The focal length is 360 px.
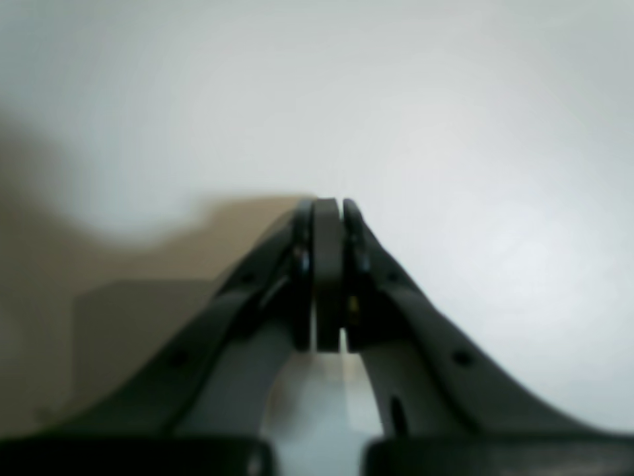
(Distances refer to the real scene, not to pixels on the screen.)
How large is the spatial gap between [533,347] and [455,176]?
79mm

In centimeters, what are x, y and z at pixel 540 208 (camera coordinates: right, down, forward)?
(9.5, -1.2, 14.9)

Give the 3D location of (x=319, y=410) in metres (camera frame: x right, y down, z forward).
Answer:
(0.001, 0.069, 0.142)

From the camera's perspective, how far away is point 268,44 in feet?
0.480

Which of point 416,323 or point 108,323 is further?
point 108,323

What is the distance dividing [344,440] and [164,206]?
0.384 feet

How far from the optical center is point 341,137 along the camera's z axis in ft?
0.477

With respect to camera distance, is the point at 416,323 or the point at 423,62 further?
the point at 423,62

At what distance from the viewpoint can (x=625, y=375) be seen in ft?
0.482

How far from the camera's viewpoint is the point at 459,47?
148 millimetres

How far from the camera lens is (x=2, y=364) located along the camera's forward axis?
138 mm

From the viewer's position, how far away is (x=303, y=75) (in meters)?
0.146

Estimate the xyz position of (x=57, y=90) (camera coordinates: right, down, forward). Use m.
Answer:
(-0.101, -0.057, 0.141)

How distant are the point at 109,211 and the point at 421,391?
0.433 feet

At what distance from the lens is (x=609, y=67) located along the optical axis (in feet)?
0.489

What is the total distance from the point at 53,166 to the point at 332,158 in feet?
0.358

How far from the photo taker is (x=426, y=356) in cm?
6.2

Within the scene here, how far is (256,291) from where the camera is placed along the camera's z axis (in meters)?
0.080

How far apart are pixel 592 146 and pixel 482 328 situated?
0.296 feet

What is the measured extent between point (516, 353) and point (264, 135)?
136 mm

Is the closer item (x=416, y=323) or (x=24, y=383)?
(x=416, y=323)
